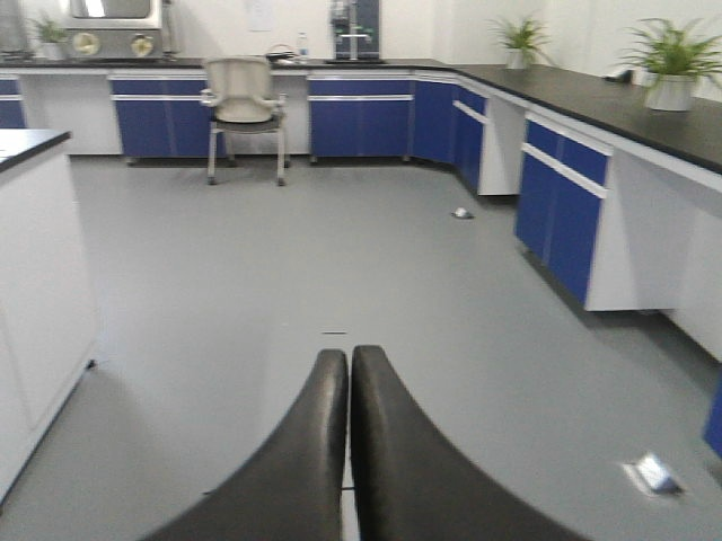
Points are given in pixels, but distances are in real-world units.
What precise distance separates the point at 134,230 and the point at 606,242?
2.348 meters

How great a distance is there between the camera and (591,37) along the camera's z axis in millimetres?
3306

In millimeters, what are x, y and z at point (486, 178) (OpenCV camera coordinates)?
(832, -397, 3346)

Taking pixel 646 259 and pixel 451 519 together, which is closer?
pixel 451 519

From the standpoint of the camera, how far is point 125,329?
81.57 inches

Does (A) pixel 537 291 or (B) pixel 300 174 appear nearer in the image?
(A) pixel 537 291

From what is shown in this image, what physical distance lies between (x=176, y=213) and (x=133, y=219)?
24.0 centimetres

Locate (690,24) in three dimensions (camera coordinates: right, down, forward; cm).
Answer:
(133.2, -85.8, 217.6)

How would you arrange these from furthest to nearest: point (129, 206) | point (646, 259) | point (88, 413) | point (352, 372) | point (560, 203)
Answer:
point (129, 206), point (560, 203), point (646, 259), point (88, 413), point (352, 372)

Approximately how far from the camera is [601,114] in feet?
6.525

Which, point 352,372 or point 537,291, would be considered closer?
point 352,372

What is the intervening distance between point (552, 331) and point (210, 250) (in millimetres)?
1641

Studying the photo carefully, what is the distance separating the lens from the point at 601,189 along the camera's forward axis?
74.69 inches

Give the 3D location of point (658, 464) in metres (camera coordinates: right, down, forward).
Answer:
(0.774, 0.552, 1.398)

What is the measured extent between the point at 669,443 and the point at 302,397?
174.9 cm

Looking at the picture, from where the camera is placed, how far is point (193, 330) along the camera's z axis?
6.763ft

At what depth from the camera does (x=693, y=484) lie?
4.531ft

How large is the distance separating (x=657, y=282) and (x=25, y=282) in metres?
2.013

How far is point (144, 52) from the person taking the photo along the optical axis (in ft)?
13.452

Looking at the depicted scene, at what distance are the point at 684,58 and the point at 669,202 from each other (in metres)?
0.526

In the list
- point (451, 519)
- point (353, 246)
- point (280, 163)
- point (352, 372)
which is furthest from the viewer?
point (280, 163)

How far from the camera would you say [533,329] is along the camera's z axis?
206.4cm

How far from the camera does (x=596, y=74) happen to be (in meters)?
3.281
